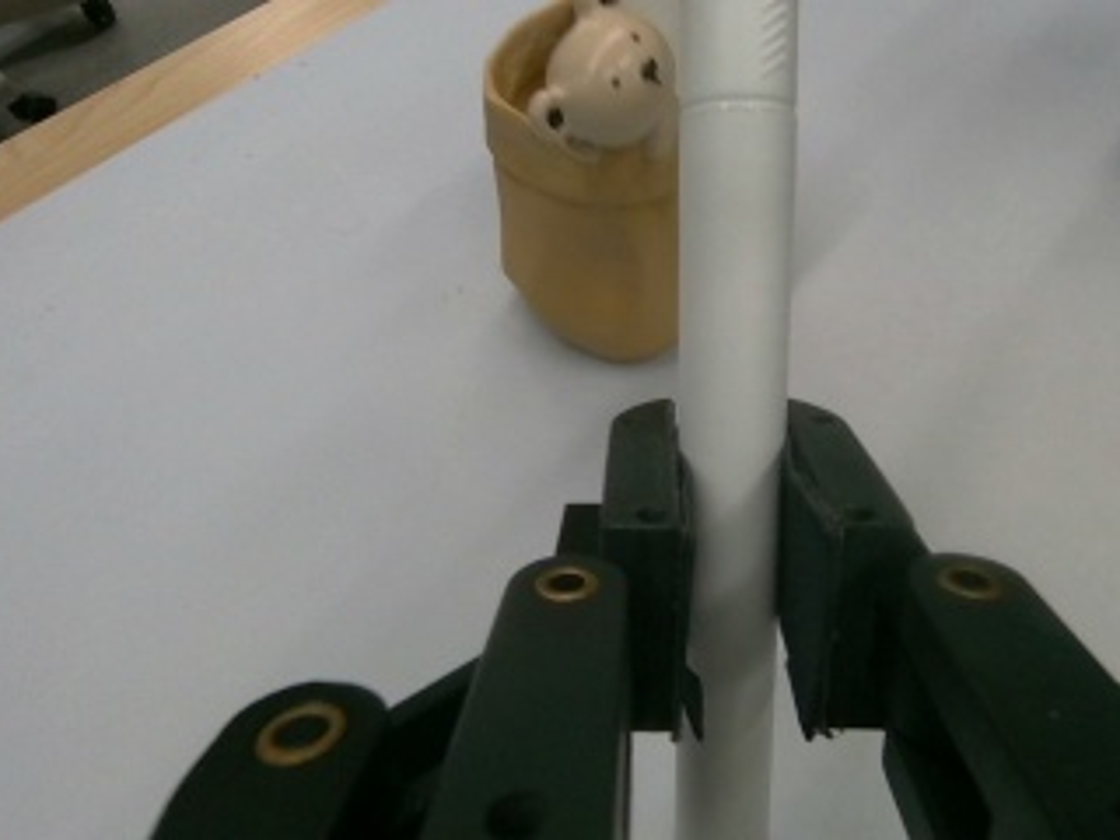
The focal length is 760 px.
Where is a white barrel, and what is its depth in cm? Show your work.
Pixel: (733, 351)
Opposite edges: (676, 419), (785, 420)
Apparent size = √((785 - 676)² + (420 - 419)²) = 109 px
Actual size ≈ 1.3 cm
Depth = focal length × actual size / apparent size = 760 × 1.3 / 109 = 9.1 cm
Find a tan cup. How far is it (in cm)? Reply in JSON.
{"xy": [589, 197], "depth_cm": 18.5}
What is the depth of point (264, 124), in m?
0.320
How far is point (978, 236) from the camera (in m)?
0.256
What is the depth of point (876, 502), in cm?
7.9
